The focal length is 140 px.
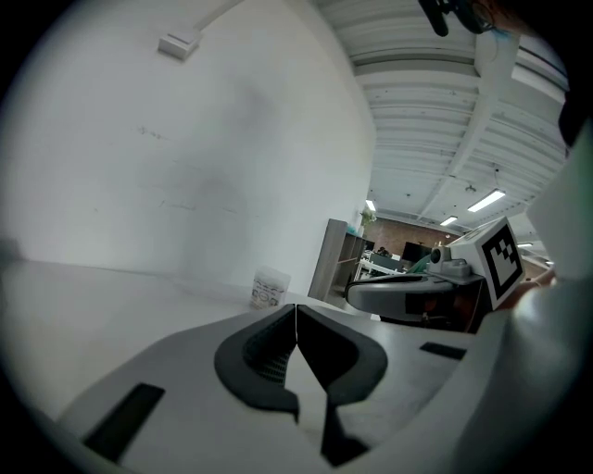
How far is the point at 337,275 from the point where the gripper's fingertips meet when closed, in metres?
1.044

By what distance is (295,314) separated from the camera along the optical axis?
9.8 centimetres

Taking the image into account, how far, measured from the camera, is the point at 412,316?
0.091 m

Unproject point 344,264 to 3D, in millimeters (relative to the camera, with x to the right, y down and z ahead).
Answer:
(403, 226, 1127)

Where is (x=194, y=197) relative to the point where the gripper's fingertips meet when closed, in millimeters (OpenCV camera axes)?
(-265, -154, 191)

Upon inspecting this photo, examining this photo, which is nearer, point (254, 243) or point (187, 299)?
point (187, 299)

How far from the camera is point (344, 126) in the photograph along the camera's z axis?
79.7 cm

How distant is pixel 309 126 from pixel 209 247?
25.54 inches

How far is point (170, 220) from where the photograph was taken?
0.267m

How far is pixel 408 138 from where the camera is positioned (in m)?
1.524

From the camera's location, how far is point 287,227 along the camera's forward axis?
2.017 feet

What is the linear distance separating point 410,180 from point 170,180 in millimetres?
3979

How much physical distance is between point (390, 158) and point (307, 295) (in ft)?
9.482

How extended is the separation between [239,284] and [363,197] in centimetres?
161.4

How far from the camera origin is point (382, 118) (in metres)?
1.376

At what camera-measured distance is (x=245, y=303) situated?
29.1 centimetres

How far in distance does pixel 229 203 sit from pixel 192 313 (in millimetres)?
300

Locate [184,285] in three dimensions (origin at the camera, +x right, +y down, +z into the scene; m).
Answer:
(-0.268, 0.116, 0.276)

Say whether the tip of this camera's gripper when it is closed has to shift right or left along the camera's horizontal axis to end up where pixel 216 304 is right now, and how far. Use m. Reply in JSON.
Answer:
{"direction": "left", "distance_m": 0.175}

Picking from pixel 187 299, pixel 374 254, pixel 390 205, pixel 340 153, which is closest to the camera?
pixel 187 299

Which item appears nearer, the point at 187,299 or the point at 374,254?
the point at 187,299

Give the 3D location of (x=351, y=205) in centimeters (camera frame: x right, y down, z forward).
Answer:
(52.1, -30.5, 124.5)

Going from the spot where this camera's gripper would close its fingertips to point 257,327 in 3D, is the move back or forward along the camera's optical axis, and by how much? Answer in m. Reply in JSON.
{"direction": "back", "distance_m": 0.042}

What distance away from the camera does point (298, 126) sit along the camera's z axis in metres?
0.499

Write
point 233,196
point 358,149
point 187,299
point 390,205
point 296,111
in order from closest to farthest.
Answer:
point 187,299
point 233,196
point 296,111
point 358,149
point 390,205

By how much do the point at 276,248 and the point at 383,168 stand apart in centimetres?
322.7

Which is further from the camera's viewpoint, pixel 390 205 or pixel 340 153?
pixel 390 205
